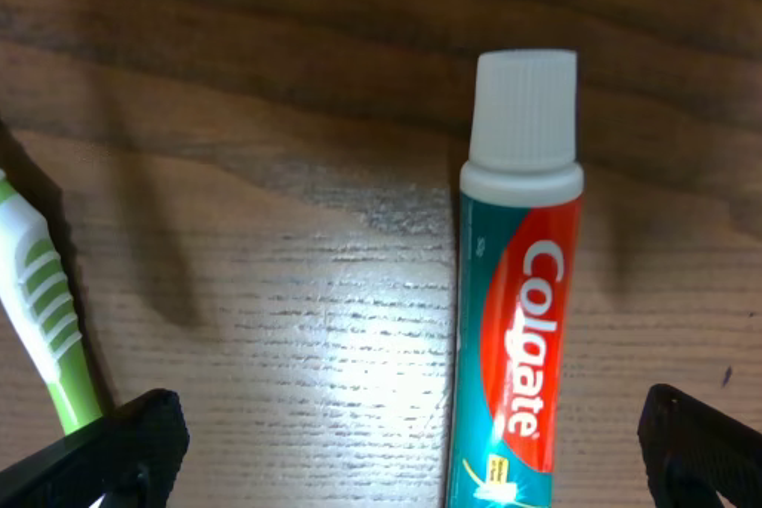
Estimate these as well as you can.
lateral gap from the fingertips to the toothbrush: 7.1 centimetres left
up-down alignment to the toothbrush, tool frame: 3.7 centimetres up
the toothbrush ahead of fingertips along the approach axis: 0.9 centimetres
